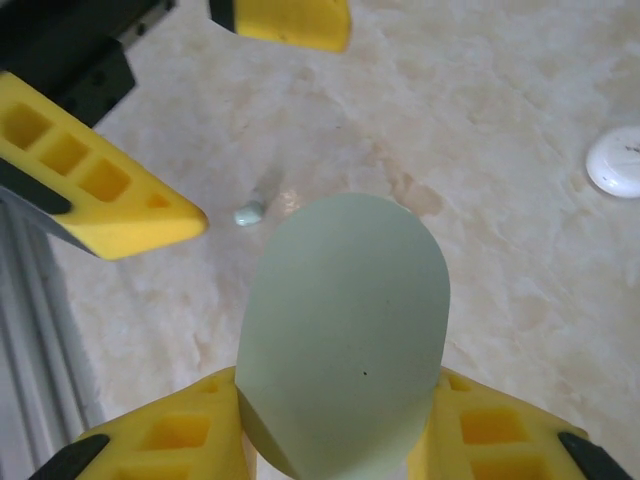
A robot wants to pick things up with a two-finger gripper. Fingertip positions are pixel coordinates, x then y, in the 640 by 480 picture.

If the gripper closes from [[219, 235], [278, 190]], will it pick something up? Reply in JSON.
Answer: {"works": true}

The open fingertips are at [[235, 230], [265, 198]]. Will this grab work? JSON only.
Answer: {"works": true}

